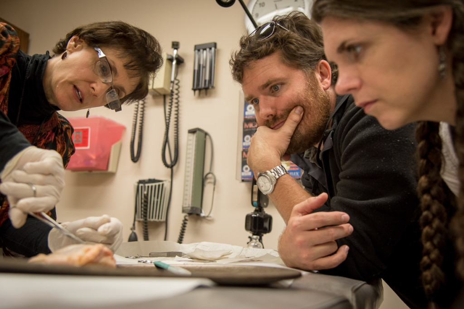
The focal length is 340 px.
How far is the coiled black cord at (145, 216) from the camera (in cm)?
233.2
